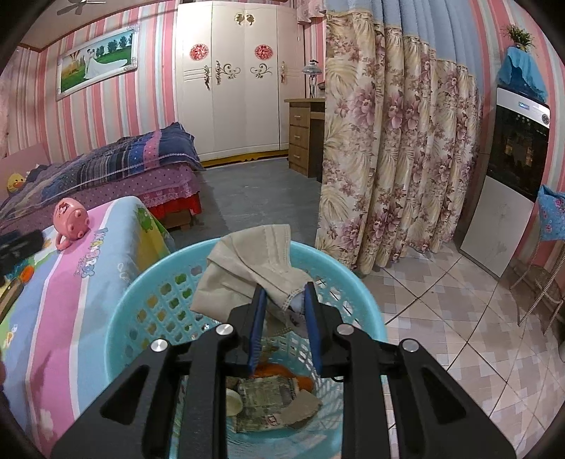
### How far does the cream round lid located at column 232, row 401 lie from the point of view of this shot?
24.4 centimeters

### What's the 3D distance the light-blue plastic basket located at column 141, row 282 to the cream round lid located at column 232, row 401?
21.7 centimeters

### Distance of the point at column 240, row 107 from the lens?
215.3 centimeters

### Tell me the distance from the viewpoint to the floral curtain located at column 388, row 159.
58.4 centimeters

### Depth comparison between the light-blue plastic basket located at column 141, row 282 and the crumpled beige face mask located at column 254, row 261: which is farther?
The light-blue plastic basket

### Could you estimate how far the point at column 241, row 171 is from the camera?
216.2 centimeters

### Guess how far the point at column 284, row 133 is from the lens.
254.6 centimeters

